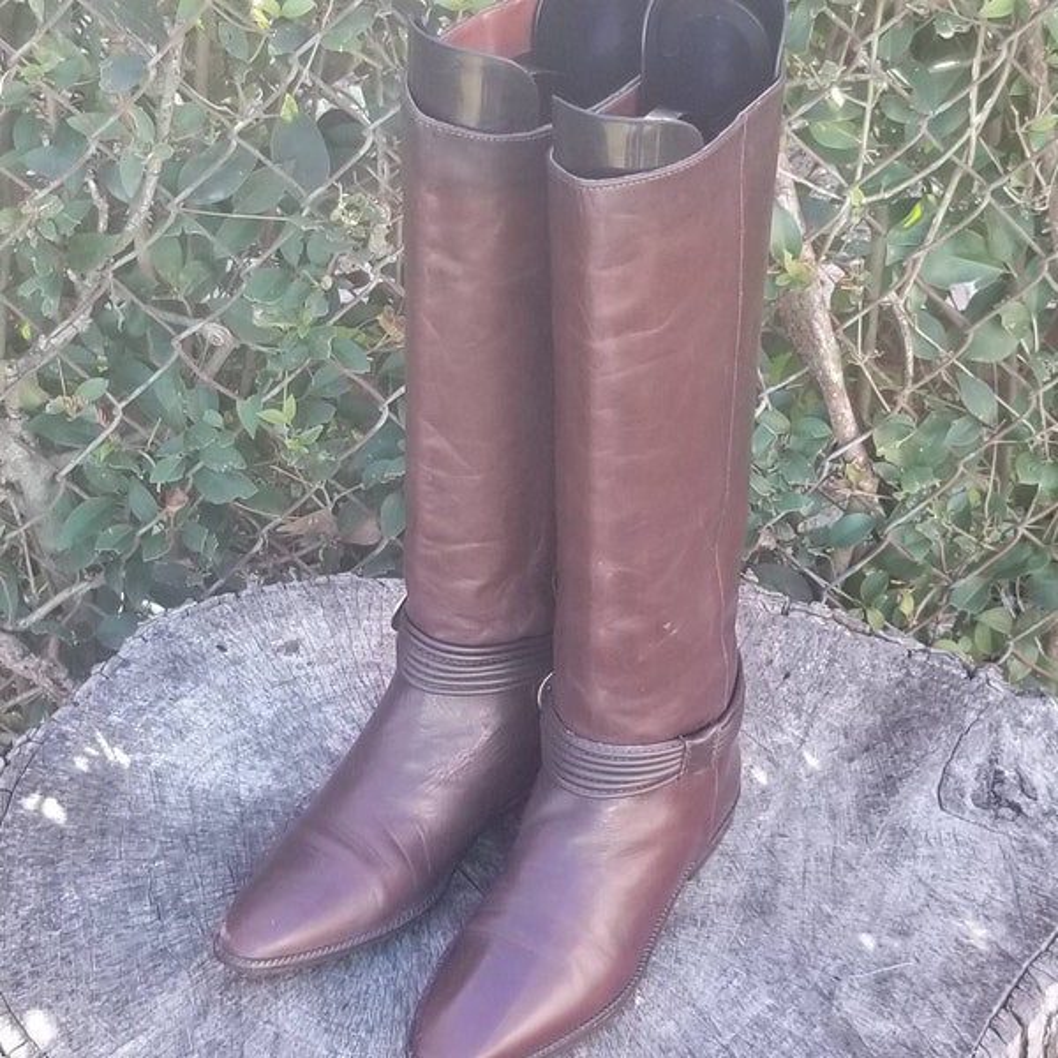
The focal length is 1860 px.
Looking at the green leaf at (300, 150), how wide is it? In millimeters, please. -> 37
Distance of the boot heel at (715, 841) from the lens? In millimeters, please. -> 1126
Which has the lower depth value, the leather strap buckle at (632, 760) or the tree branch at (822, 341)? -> leather strap buckle
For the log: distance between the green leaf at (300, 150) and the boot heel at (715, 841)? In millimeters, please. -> 541
